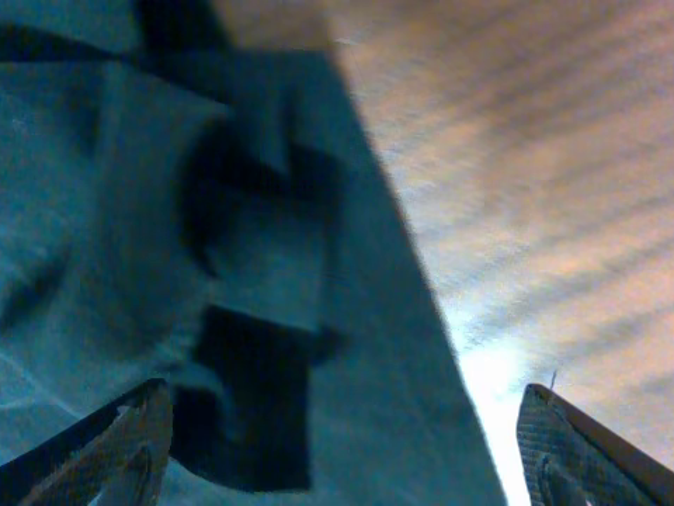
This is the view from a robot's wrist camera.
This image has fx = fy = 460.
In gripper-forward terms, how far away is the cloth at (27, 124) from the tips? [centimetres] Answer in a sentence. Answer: The gripper's remaining advance to be level with the cloth at (27, 124) is 4.5 cm.
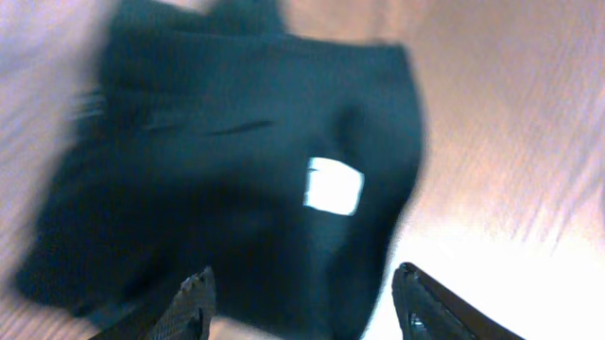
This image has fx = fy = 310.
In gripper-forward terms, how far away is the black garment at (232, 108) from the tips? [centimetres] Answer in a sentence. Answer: The gripper's remaining advance to be level with the black garment at (232, 108) is 15.2 cm.
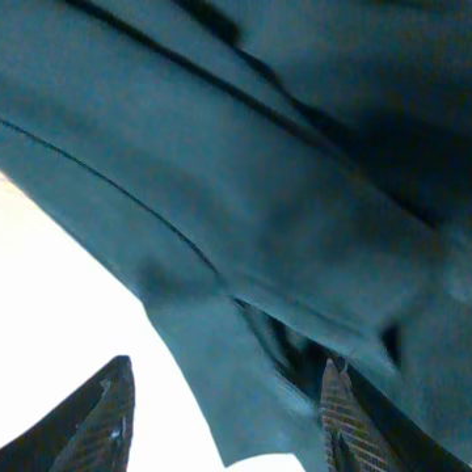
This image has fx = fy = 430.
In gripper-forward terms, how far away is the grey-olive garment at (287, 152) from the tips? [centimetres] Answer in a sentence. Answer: The gripper's remaining advance to be level with the grey-olive garment at (287, 152) is 10.5 cm.
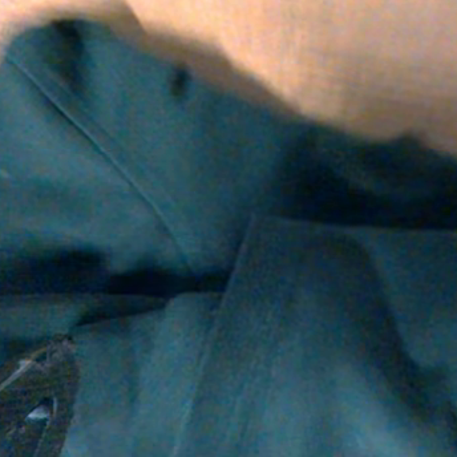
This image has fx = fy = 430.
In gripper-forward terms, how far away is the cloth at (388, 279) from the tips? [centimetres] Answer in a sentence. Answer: The gripper's remaining advance to be level with the cloth at (388, 279) is 6.1 cm.
